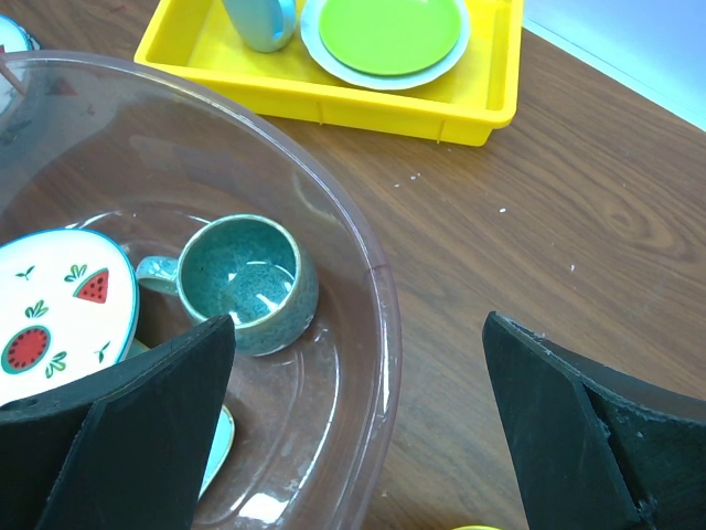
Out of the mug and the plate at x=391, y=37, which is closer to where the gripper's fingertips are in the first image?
mug

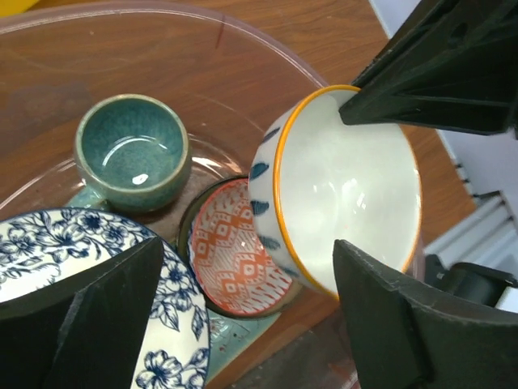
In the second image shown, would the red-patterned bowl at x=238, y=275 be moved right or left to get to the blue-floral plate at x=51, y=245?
left

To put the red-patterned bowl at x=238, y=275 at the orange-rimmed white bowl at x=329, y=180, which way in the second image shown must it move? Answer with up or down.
up

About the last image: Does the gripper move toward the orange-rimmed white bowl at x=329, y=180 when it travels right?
yes

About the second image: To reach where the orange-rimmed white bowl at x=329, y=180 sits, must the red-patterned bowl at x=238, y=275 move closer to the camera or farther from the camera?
closer

